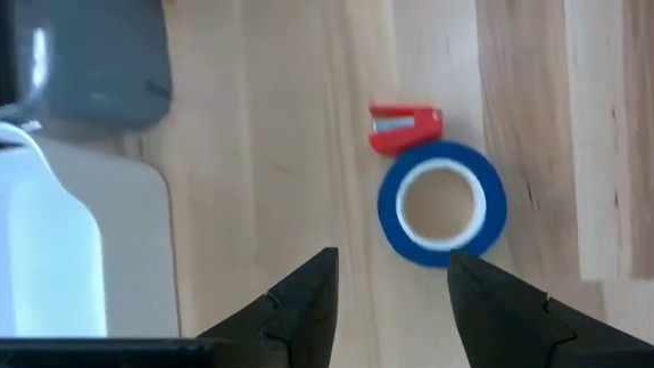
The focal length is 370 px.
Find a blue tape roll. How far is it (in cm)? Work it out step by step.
Position in the image: (444, 154)
Opposite edges: (381, 223), (501, 183)
Size in the image = √((501 - 381)² + (223 - 183)²) = 126 px
Real size ≈ 6.2 cm
Distance from the camera = focal length · real size / size in the image = 370 · 6.2 / 126 = 18.2 cm
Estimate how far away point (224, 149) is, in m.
0.231
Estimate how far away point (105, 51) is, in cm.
19.2
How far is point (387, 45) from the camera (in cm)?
21.2
